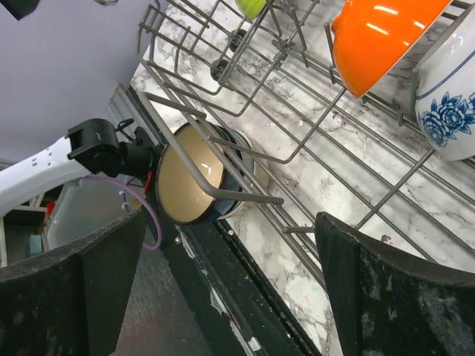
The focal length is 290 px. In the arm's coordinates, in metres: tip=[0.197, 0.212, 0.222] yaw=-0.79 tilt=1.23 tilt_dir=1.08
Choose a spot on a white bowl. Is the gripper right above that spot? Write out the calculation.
White bowl: pixel (446, 90)
Going straight down, the gripper lands at: (286, 225)
Error right in the picture ≈ 0.097 m
Error up in the picture ≈ 0.076 m
Picture right, in the arm's axes = (cos(yaw), sin(yaw)) = (cos(-0.79), sin(-0.79)) = (0.704, -0.710)
Picture up, in the arm's axes = (-sin(yaw), cos(yaw)) = (0.710, 0.704)
Move = error right * picture right + error up * picture up = 0.097 * (0.704, -0.710) + 0.076 * (0.710, 0.704) = (0.122, -0.015) m
New position = tip + move = (0.197, 0.212) + (0.122, -0.015) = (0.319, 0.197) m
Length of the move = sqrt(0.122^2 + (-0.015)^2) = 0.123 m
Lined up (within 0.02 m)? 0.123 >= 0.02, so no
